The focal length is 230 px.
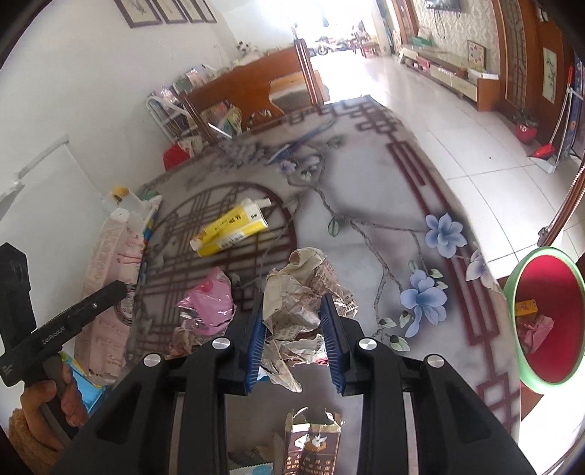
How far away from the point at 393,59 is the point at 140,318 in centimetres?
475.5

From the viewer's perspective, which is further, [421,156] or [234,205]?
[234,205]

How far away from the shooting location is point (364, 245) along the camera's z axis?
277 millimetres

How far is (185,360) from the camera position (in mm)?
68

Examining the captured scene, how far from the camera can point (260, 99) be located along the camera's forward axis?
60.5 cm

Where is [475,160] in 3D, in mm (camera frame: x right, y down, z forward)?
(1271, -550, 1148)

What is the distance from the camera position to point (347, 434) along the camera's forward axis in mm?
157

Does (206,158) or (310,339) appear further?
(206,158)

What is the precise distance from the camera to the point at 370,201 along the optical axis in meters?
0.31

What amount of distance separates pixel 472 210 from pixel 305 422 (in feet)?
4.36

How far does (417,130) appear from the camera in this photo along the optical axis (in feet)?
5.00

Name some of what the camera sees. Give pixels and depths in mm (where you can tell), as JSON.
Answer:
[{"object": "torn brown box", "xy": [312, 441], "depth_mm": 143}, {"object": "red bin", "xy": [546, 318]}, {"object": "yellow carton", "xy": [230, 229], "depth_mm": 337}, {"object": "pink wrapper", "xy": [209, 303], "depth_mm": 215}]

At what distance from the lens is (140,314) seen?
13.95 inches

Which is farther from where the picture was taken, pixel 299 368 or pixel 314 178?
pixel 314 178

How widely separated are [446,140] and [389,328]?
1.78 m

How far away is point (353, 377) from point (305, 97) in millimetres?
711

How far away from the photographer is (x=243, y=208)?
1.062 ft

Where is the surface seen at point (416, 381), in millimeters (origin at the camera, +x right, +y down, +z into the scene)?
(44, 51, 61)
